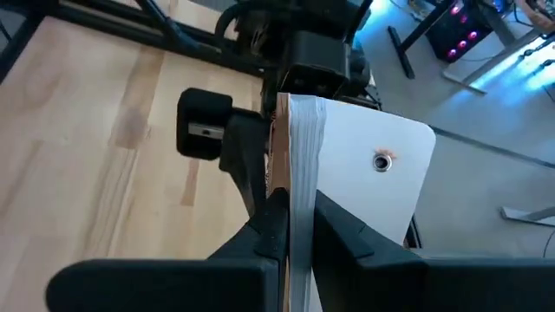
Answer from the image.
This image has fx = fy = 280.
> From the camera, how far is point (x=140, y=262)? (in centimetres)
Roughly 3.5 centimetres.
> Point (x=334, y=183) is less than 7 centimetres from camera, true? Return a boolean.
false
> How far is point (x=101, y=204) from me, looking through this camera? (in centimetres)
The depth is 37.8 centimetres.
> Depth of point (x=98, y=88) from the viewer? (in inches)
It's 18.1 inches away.
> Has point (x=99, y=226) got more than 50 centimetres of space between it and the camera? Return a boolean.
false
